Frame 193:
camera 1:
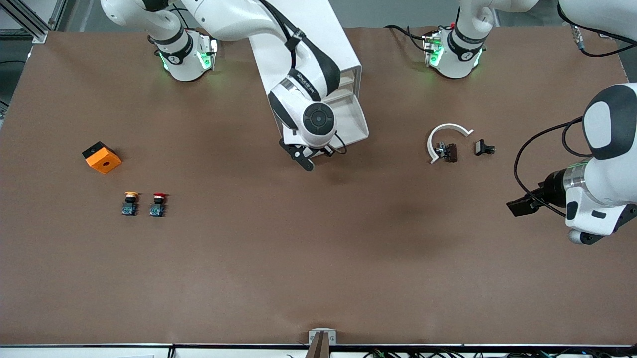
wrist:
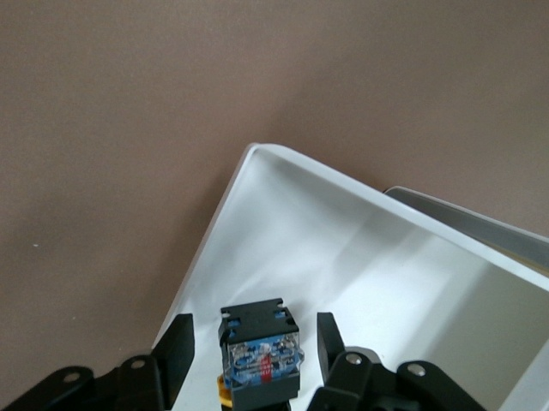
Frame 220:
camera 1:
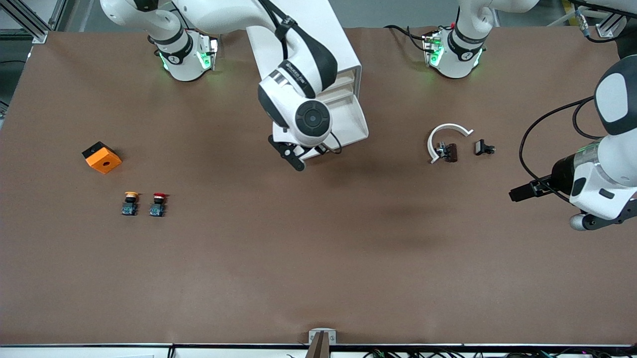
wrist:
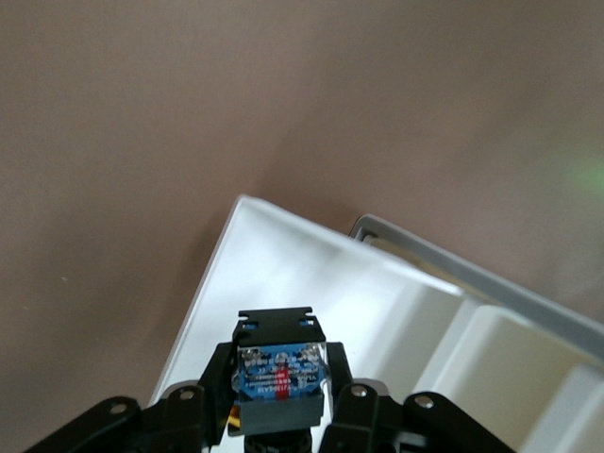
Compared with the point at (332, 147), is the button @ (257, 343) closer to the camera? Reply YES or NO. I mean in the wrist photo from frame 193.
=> YES
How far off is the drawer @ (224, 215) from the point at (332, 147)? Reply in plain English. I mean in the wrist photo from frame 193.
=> In the real scene, the point at (332, 147) and the drawer @ (224, 215) are separated by 4.6 inches, point to point.
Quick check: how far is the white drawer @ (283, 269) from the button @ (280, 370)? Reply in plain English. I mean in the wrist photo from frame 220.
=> The distance of the white drawer @ (283, 269) from the button @ (280, 370) is about 7.4 inches.
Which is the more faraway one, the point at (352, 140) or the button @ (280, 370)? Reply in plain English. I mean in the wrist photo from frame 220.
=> Looking at the point at (352, 140) and the button @ (280, 370), the one further back is the point at (352, 140).
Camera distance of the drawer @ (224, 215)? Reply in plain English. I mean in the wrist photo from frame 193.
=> From where the picture was taken, the drawer @ (224, 215) is about 6.4 inches away.
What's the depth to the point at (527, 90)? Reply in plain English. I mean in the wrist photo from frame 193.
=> Measured from the camera, the point at (527, 90) is 10.9 inches away.
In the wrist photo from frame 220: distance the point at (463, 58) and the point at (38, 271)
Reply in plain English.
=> The vector from the point at (463, 58) to the point at (38, 271) has a length of 15.8 inches.
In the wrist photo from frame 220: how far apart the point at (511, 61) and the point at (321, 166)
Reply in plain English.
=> Straight-line distance, the point at (511, 61) to the point at (321, 166): 8.6 inches.
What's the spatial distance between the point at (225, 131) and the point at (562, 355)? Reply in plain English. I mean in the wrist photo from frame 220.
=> The distance separating the point at (225, 131) and the point at (562, 355) is roughly 10.1 inches.
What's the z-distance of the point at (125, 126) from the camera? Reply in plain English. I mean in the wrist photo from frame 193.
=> Looking through the camera, the point at (125, 126) is about 8.0 inches away.
